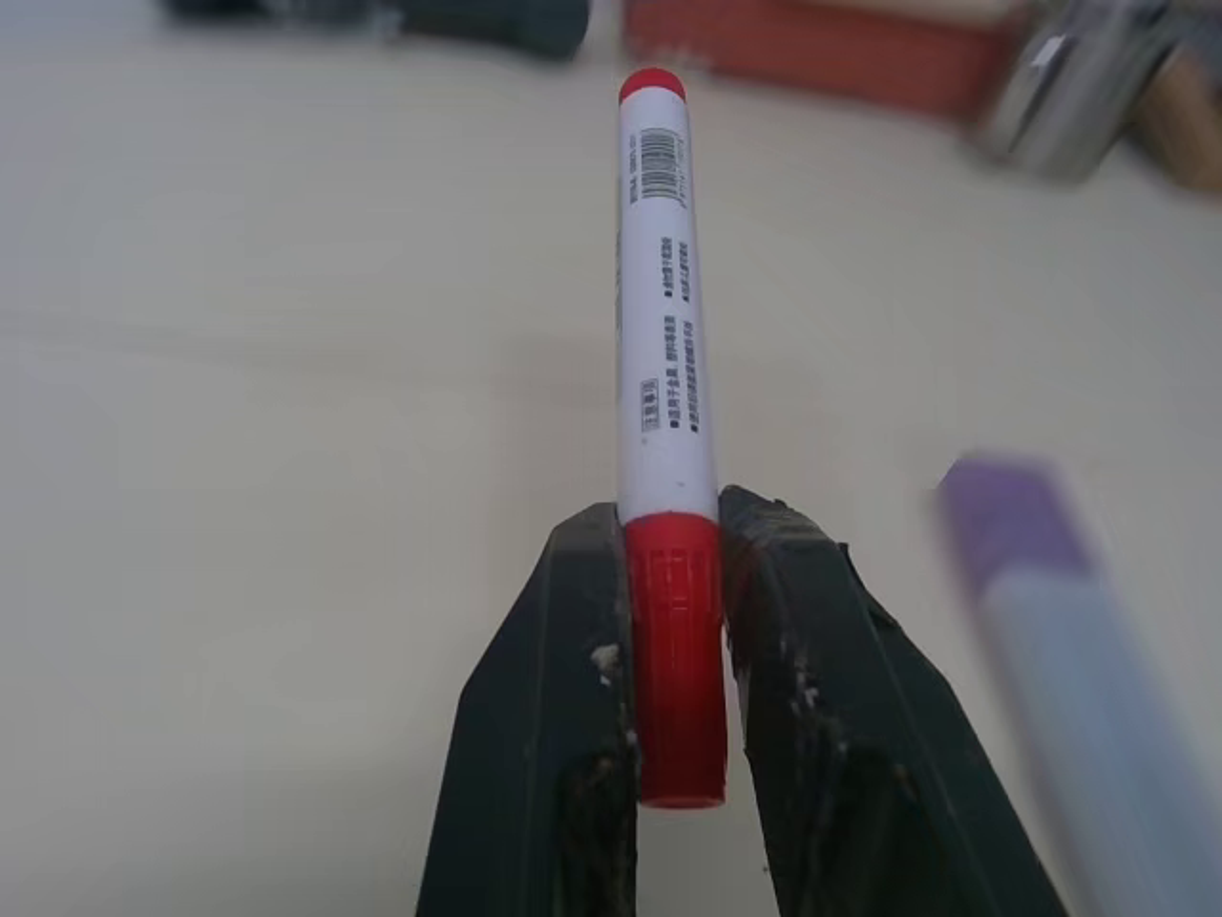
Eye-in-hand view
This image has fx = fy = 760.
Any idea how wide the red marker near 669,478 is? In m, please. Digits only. 0.012
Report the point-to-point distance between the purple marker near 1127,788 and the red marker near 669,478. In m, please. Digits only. 0.119
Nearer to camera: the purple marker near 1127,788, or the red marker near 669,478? red marker
